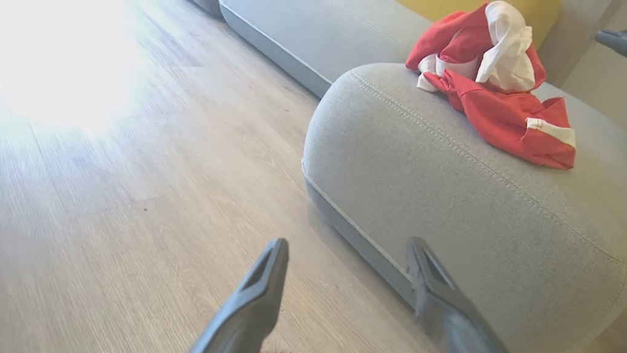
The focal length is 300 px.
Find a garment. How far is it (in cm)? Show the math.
Location: (473, 55)
Edges: (435, 23), (574, 133)
Size in the image = sqrt((574 - 435)**2 + (133 - 23)**2) = 177 px
Physical size ~ 24.9 cm
Distance from the camera = focal length * physical size / size in the image = 300 * 24.9 / 177 = 42.2 cm
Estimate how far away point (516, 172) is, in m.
0.39
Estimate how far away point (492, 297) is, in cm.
41.9
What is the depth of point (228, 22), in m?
1.36
